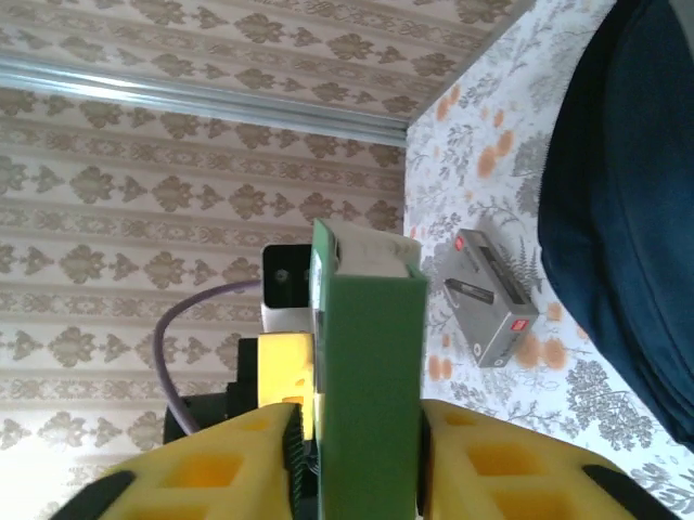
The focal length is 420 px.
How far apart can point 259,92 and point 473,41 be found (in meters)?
0.393

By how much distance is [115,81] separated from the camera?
29.67 inches

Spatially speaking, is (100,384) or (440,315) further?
(100,384)

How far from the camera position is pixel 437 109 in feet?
2.273

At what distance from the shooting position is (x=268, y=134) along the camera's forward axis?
832 millimetres

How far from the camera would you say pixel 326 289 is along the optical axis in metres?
0.070

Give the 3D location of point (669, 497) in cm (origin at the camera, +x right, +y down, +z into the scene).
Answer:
(21.7, 16.2, 28.6)

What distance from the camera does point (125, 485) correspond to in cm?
6.0

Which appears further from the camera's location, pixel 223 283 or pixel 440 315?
pixel 223 283

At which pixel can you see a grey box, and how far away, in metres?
[493, 298], 0.443 metres

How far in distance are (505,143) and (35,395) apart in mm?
820

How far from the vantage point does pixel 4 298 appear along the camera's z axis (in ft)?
2.289

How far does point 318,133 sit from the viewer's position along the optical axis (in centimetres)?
85.8

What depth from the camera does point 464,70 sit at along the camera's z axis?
2.065 feet

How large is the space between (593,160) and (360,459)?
266mm

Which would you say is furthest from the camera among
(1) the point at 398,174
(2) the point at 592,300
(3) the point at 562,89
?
(1) the point at 398,174

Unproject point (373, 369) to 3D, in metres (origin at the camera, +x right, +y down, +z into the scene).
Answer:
(0.004, 0.019, 0.071)

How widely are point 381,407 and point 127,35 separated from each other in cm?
75.4
